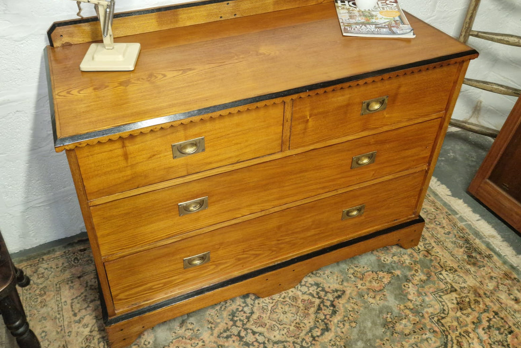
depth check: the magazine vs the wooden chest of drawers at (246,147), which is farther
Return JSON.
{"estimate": "magazine"}
